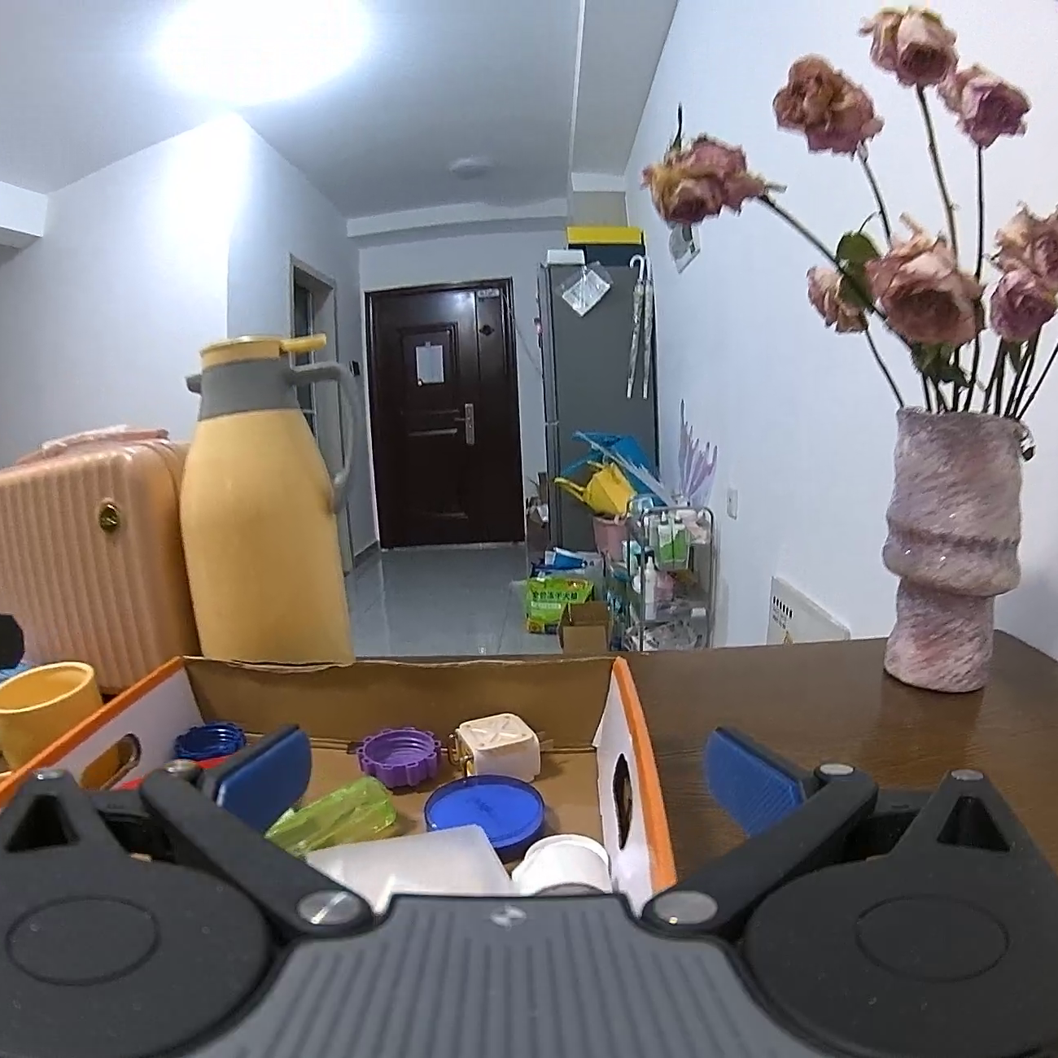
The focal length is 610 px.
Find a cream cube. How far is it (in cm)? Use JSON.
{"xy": [501, 745], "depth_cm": 35.7}
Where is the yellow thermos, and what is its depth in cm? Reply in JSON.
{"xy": [265, 521], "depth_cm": 44.9}
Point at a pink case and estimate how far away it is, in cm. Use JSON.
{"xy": [70, 553], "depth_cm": 44.3}
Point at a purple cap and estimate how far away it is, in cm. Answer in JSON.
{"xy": [397, 755], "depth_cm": 37.6}
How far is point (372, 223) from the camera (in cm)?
397.1
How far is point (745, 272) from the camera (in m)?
1.42
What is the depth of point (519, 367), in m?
4.41
